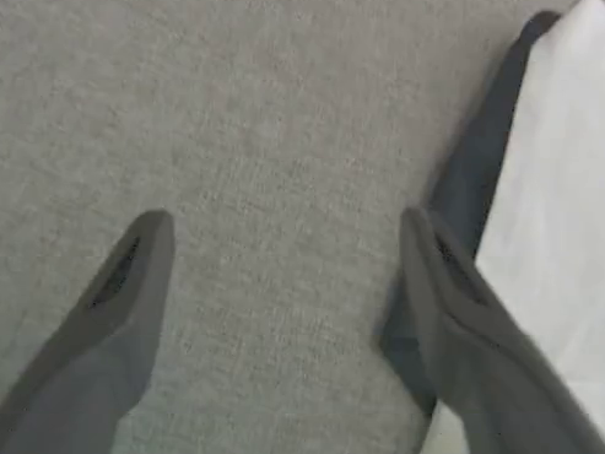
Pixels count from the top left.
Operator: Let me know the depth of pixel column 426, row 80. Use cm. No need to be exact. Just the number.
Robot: 21
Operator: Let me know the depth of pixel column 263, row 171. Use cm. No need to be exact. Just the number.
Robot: 16
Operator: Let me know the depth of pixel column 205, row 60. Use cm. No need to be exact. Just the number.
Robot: 17
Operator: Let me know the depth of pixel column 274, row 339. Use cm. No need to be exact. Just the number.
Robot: 16
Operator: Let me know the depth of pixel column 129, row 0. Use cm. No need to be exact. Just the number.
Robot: 17
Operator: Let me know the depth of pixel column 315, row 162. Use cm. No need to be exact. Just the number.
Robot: 17
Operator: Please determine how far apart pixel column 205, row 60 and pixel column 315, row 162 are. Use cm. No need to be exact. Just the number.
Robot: 4
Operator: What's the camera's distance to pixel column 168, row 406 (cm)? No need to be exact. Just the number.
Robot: 15
